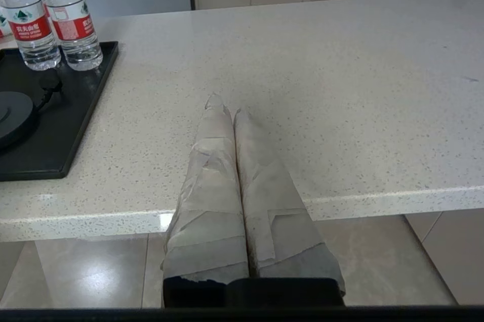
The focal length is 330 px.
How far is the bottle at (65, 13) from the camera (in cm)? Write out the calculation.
True span ≈ 6.2 cm
Endpoints: (51, 19), (87, 6)
Span in pixels = √((87 - 51)² + (19 - 6)²) = 38 px
Depth = focal length · true span / span in pixels = 330 · 6.2 / 38 = 53.8 cm
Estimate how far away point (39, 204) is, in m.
0.369
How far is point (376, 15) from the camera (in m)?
0.688
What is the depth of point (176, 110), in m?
0.487
